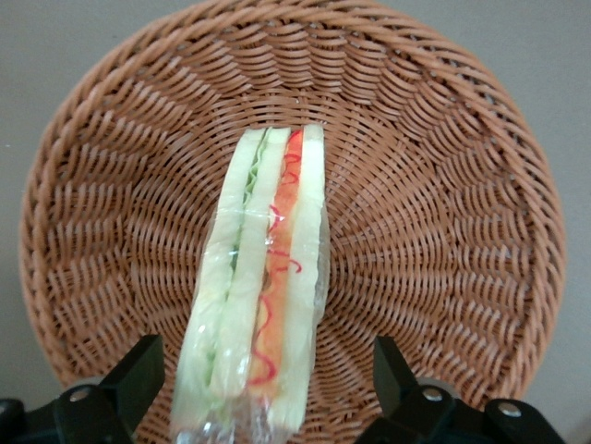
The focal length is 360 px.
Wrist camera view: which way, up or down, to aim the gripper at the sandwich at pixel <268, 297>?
Up.
